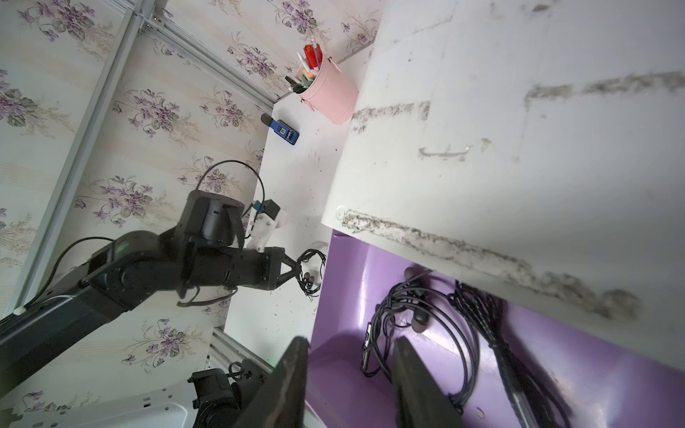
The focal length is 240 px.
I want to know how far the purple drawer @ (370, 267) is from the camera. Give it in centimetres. 22.2 cm
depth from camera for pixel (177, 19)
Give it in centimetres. 63.5 cm
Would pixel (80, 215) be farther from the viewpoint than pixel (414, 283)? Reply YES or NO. YES
